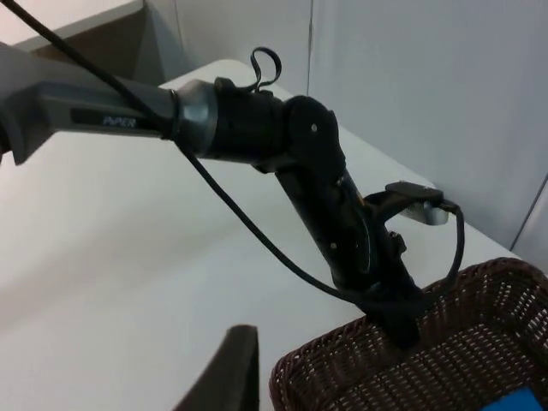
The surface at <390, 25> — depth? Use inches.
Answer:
roughly 26.3 inches
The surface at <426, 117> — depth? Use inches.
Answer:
roughly 27.5 inches
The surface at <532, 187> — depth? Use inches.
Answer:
roughly 24.8 inches
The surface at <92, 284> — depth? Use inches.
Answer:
roughly 25.4 inches
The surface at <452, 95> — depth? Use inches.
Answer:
roughly 25.6 inches
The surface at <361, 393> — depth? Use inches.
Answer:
roughly 21.0 inches
